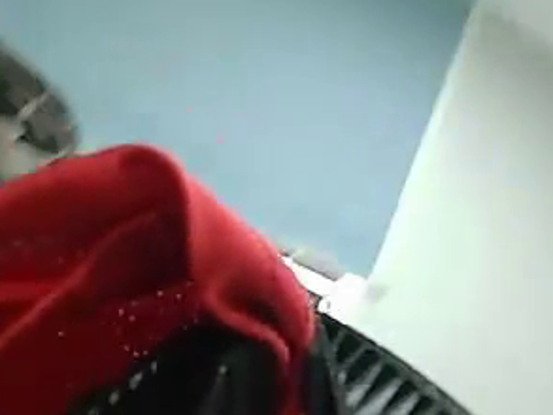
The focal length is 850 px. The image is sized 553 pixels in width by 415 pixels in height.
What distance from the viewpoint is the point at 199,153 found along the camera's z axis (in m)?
2.23

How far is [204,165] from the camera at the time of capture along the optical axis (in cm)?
223.0

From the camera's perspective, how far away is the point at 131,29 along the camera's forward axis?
2197mm

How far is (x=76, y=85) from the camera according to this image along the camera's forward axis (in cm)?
213.6

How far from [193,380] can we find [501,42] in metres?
2.64

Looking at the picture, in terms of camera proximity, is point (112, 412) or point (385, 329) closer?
point (112, 412)

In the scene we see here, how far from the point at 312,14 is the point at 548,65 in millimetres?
820

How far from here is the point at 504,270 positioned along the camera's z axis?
2.53 meters

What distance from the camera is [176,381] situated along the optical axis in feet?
0.38

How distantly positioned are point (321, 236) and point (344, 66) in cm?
48.9

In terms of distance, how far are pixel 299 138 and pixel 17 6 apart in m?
0.78

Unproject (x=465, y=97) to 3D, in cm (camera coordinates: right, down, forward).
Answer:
(57.1, -33.4, 254.3)

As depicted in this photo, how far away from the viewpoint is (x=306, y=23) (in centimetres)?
237.1

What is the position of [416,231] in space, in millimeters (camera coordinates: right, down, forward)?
(404, 68, 2439)

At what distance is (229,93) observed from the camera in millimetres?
2272

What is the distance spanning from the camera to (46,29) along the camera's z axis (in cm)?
212.4

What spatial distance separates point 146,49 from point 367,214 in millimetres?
746

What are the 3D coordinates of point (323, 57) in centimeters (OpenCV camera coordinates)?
(13.3, -42.2, 238.1)

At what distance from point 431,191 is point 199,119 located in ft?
2.36

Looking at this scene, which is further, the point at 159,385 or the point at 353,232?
the point at 353,232

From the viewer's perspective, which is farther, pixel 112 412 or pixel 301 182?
pixel 301 182
